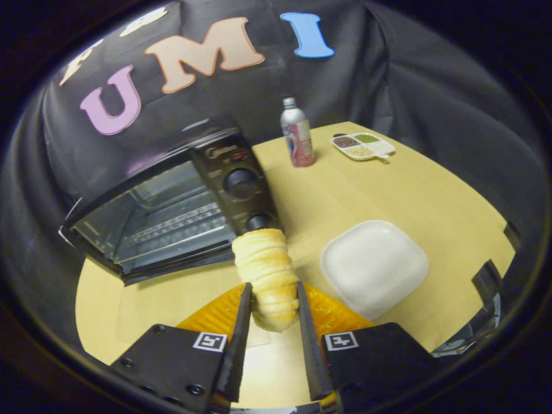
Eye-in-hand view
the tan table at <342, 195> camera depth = 35.0 cm
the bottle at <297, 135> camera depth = 40.4 cm
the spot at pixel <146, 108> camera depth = 46.5 cm
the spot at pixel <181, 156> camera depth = 17.4 cm
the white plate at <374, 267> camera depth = 22.2 cm
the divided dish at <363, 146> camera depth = 44.7 cm
